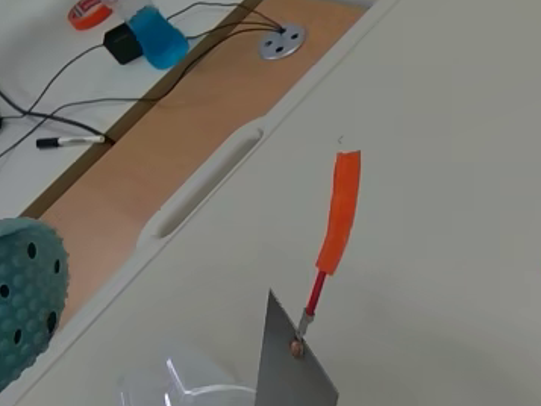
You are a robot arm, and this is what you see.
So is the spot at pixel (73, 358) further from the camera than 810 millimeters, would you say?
nope
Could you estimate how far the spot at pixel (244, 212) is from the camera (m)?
about 0.393 meters
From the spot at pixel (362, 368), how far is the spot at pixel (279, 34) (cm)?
about 70.6 centimeters
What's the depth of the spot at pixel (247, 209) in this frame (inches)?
about 15.5 inches
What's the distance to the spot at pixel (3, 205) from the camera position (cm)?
about 92.8 centimeters
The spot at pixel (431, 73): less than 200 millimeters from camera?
nope
